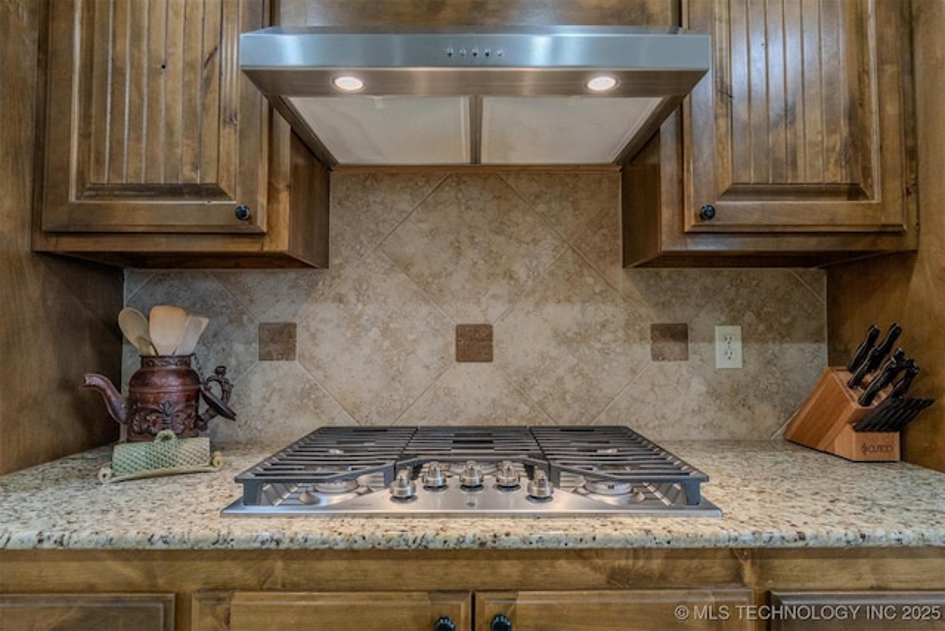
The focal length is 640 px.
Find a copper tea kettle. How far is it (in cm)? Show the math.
Location: (164, 398)
Opposite edges: (83, 386), (229, 396)
Size in the image = √((229 - 83)² + (396 - 386)²) = 146 px
Real size ≈ 32.9 cm
Depth = focal length × real size / size in the image = 640 × 32.9 / 146 = 144.2 cm
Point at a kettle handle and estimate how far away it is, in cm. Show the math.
Location: (216, 399)
Opposite edges: (204, 429), (223, 367)
Size in the image = √((223 - 204)² + (429 - 367)²) = 65 px
Real size ≈ 15.6 cm
Depth = focal length × real size / size in the image = 640 × 15.6 / 65 = 153.6 cm
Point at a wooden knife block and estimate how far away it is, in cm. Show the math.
Location: (839, 423)
Opposite edges: (805, 401), (897, 460)
Size in the image = √((897 - 805)² + (460 - 401)²) = 109 px
Real size ≈ 25.3 cm
Depth = focal length × real size / size in the image = 640 × 25.3 / 109 = 148.6 cm
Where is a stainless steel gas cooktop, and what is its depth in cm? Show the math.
Location: (471, 475)
Opposite edges: (236, 479), (702, 475)
Size in the image = √((702 - 236)² + (479 - 475)²) = 466 px
Real size ≈ 89.3 cm
Depth = focal length × real size / size in the image = 640 × 89.3 / 466 = 122.6 cm
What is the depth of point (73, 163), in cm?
136.4
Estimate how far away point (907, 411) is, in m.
1.374
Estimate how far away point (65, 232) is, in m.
1.371
